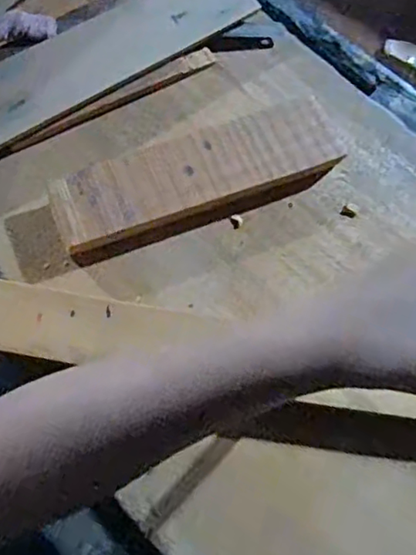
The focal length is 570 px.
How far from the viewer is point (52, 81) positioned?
1.469 feet

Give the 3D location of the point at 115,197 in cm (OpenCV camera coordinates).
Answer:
(-7.4, -6.6, 44.0)

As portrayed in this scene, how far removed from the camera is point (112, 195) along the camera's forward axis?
44.0 centimetres

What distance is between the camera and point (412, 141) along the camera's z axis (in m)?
0.546

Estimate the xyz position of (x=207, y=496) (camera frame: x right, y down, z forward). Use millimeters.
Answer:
(-5, 142, 421)

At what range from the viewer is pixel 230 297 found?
17.93 inches

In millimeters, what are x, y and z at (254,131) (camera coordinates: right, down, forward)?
(39, -130, 490)

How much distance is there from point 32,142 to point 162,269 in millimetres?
155

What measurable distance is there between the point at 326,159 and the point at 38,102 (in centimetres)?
25.1

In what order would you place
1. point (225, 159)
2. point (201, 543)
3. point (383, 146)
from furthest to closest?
point (383, 146) > point (225, 159) > point (201, 543)

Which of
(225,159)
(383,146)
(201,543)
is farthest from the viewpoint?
(383,146)

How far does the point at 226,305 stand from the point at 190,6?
286 millimetres

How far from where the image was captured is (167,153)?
0.469 metres

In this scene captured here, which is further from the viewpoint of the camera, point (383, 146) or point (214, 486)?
point (383, 146)

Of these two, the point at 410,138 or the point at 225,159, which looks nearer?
the point at 225,159

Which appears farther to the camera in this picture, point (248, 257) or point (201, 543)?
point (248, 257)

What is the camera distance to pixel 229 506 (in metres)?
0.424

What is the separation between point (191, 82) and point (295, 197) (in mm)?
143

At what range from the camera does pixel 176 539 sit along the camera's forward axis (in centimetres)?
40.7

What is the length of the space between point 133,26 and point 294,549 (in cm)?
42.6

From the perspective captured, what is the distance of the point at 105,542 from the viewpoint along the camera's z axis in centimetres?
40.3

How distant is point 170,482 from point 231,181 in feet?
0.741

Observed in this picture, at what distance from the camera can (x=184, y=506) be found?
1.359 ft
